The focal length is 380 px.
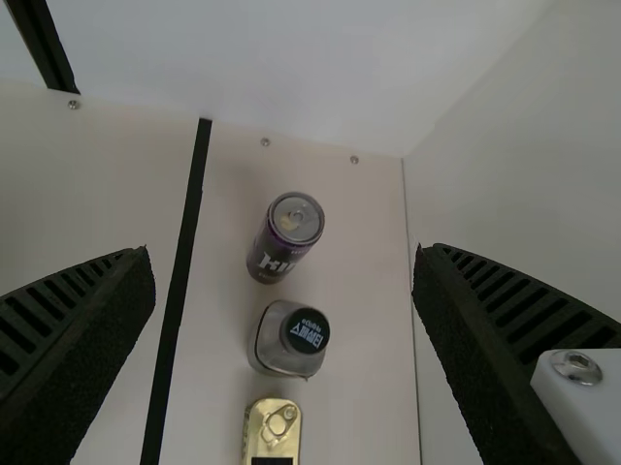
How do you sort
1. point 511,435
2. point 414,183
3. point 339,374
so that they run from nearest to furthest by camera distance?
point 511,435 < point 339,374 < point 414,183

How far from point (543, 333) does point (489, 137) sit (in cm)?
41.8

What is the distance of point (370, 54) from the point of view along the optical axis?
0.44 m

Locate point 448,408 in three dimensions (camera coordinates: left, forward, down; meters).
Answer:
(-0.159, 0.438, 0.204)

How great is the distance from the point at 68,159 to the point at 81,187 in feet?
0.14

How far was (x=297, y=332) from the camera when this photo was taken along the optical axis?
1.012 ft

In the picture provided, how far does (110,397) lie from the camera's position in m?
0.39

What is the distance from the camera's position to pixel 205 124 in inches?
21.44

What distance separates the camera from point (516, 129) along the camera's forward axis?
1.304 feet

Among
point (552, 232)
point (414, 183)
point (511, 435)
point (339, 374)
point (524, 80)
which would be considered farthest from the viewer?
point (414, 183)

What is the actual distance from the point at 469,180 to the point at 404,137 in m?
0.15

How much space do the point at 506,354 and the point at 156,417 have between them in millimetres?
422

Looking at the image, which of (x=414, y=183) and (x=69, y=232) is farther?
(x=414, y=183)

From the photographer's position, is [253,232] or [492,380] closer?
[492,380]

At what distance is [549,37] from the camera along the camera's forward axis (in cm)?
37.1

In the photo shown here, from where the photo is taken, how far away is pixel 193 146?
526 millimetres

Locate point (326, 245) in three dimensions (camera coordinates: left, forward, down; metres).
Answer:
(-0.021, 0.529, 0.019)

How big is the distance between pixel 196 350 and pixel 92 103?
0.36 meters

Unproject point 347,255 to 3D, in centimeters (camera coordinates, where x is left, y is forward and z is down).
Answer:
(-5.1, 53.4, 3.2)

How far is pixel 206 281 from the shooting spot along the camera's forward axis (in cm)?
46.5

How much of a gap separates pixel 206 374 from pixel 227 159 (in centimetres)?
28.3

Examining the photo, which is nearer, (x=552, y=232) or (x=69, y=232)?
(x=552, y=232)

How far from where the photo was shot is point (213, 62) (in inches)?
17.86
